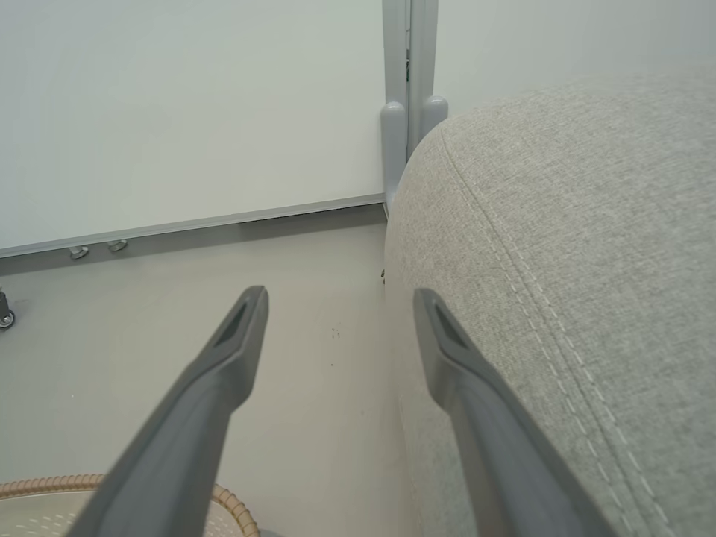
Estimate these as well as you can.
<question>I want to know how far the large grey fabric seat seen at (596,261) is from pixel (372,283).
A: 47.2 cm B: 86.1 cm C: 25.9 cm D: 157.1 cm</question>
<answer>A</answer>
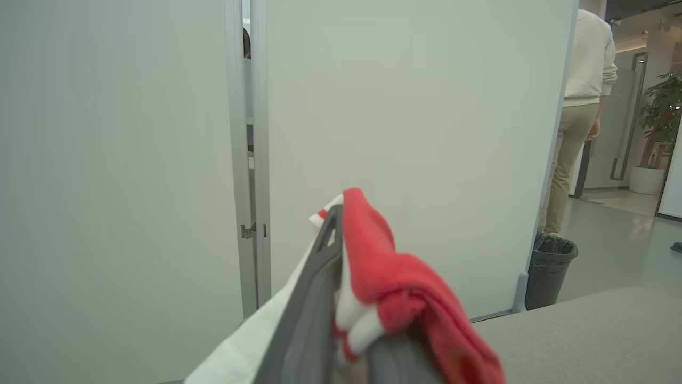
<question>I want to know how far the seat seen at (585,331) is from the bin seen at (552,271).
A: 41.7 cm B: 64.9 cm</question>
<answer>B</answer>
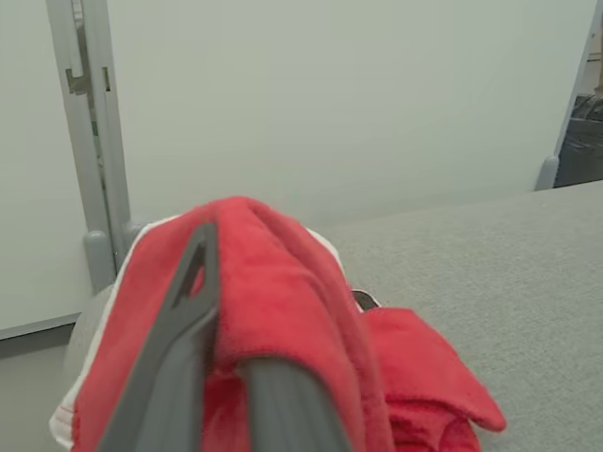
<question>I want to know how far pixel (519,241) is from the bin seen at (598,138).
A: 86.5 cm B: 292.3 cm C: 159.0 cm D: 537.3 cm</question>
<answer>A</answer>
